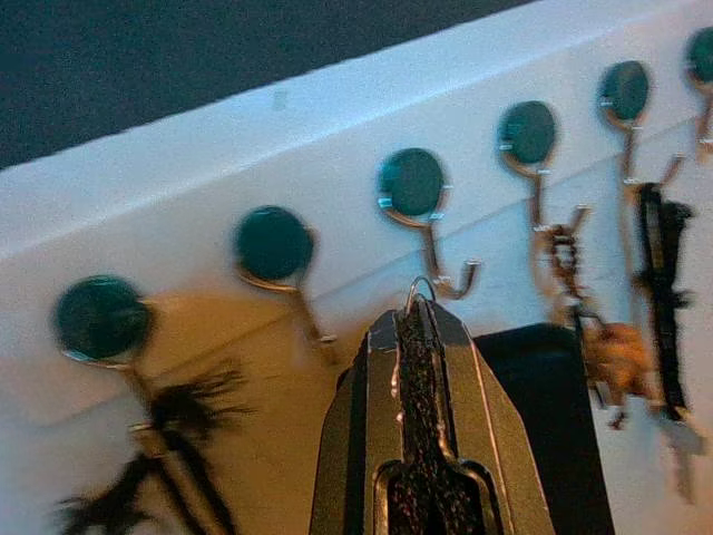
* **the surface at column 569, row 399 camera range:** 106 millimetres
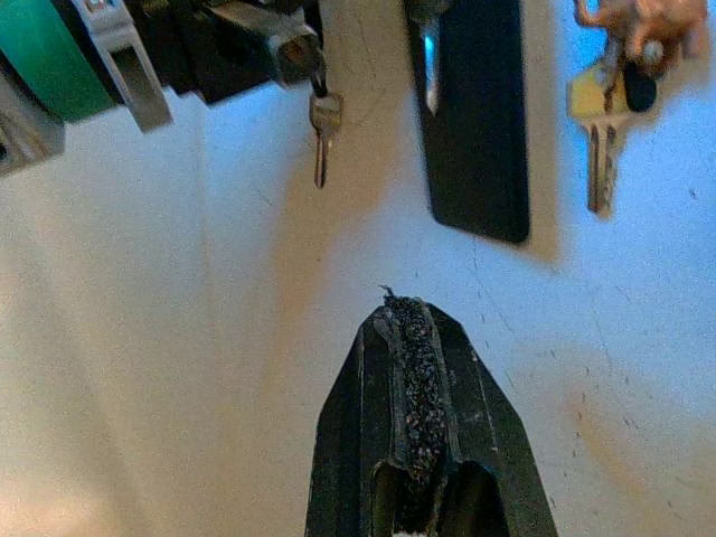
* **the surface at column 511, row 452 camera range:** 69 millimetres
